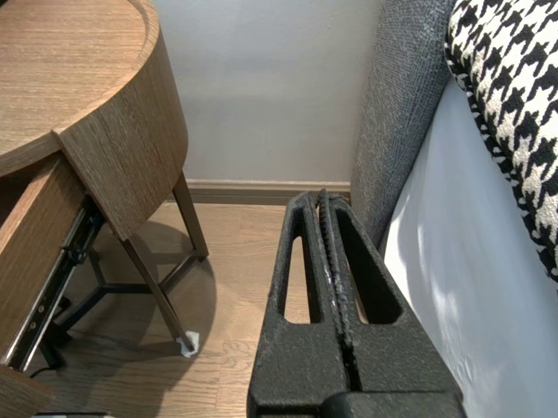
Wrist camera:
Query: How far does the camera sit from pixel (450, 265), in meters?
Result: 0.309 m
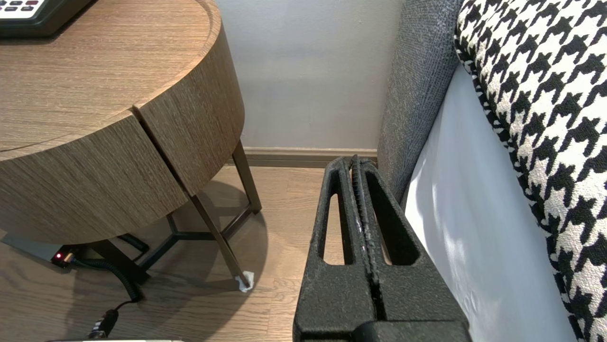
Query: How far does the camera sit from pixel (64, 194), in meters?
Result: 0.305 m
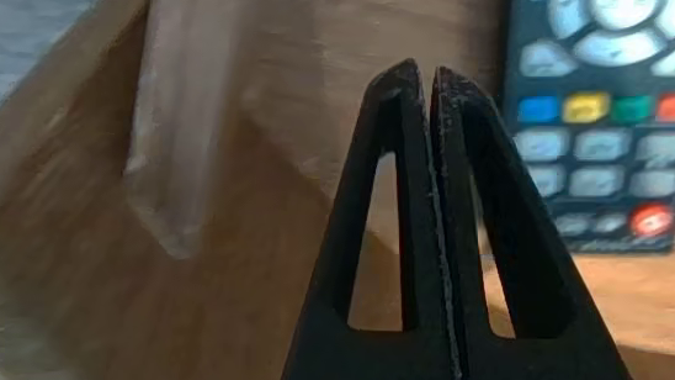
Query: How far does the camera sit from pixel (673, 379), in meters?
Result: 0.231 m
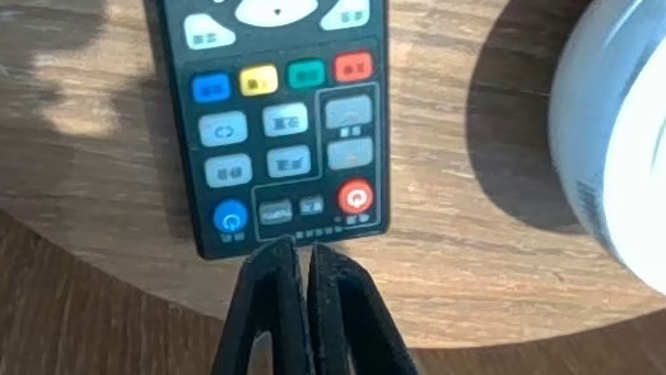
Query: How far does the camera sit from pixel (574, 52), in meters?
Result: 0.187 m
